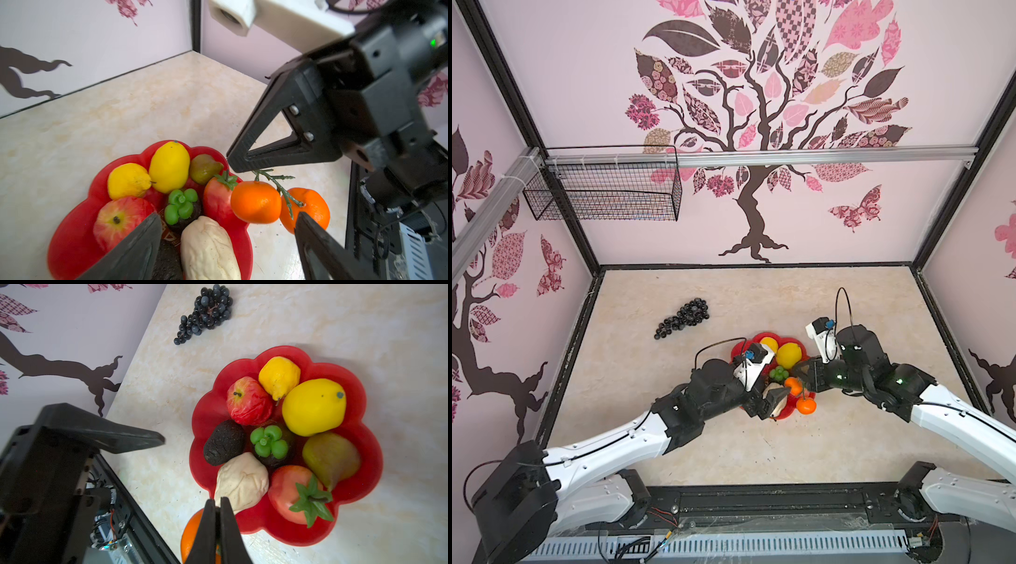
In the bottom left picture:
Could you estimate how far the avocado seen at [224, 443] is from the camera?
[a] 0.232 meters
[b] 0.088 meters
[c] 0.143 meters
a
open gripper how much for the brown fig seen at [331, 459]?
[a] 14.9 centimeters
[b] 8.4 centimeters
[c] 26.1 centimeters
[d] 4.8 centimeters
d
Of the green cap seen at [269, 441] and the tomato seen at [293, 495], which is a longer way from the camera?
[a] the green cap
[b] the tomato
a
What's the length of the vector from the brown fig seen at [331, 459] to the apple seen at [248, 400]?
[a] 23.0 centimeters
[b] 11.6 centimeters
b
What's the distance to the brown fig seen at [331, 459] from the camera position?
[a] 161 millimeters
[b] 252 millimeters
a
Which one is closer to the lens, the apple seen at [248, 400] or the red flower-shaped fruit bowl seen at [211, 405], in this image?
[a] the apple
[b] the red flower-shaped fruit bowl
a
